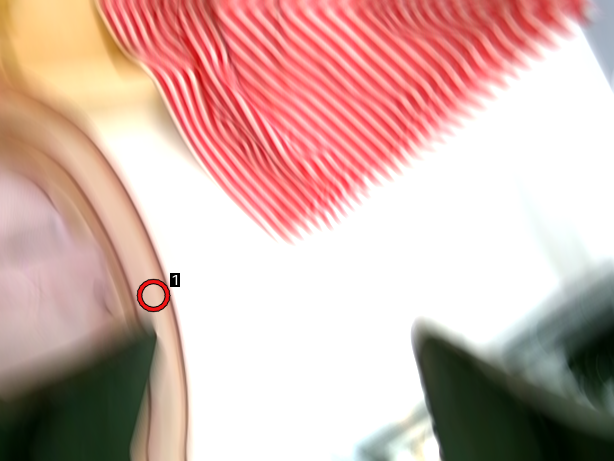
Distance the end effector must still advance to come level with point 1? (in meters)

0.071 m

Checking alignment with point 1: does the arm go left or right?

Left

